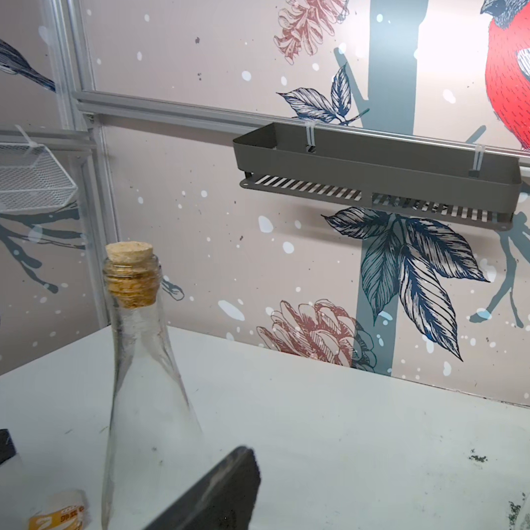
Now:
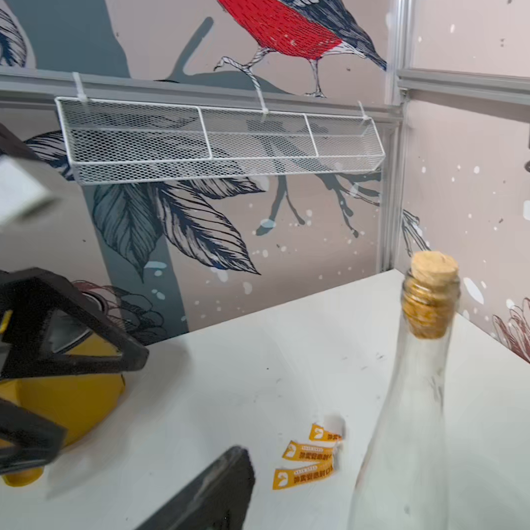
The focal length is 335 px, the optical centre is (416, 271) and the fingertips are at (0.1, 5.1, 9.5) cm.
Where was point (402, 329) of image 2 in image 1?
[114, 308]
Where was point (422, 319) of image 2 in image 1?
[128, 291]
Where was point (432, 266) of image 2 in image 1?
[126, 249]
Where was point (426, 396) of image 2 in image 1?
[156, 357]
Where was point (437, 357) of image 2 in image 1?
[154, 321]
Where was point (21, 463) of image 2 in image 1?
out of view
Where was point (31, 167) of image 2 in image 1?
out of view
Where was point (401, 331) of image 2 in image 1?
[113, 312]
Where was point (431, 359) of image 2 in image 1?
[148, 323]
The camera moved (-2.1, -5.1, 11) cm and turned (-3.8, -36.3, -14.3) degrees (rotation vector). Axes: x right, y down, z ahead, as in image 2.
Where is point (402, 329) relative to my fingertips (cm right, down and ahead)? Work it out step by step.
In image 1: (114, 308)
Lens distortion: small
Without the rotation = (114, 308) rotated by (3.8, 36.3, 14.3) degrees = (383, 245)
Disparity in y = 245 - 329 = -84 px
Pixels from centre = 245 - 271 = -26 px
Depth = (focal length · move down - pixels from centre · move ahead) / disparity = (335 · (-5.1) - (-26) · 11) / (-84) = (-1708.5 - (-286)) / (-84) = -1422.5 / (-84) = 16.9 cm
Right of the camera ≈ -0.7 cm
Down from the camera ≈ 2.7 cm
Offset = (right, down, depth) - fingertips = (-0.7, 2.7, 16.9) - (0.1, 5.1, 9.5) = (-0.8, -2.4, 7.4) cm
Between the fingers? no
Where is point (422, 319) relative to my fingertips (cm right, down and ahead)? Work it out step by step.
In image 1: (128, 291)
Lens distortion: small
Without the rotation = (128, 291) rotated by (3.8, 36.3, 14.3) degrees = (394, 234)
Disparity in y = 234 - 319 = -85 px
Pixels from centre = 234 - 271 = -37 px
Depth = (focal length · move down - pixels from centre · move ahead) / disparity = (335 · (-5.1) - (-37) · 11) / (-85) = (-1708.5 - (-407)) / (-85) = -1301.5 / (-85) = 15.3 cm
Right of the camera ≈ 0.2 cm
Down from the camera ≈ 2.0 cm
Offset = (right, down, depth) - fingertips = (0.2, 2.0, 15.3) - (0.1, 5.1, 9.5) = (0.1, -3.1, 5.8) cm
Between the fingers? no
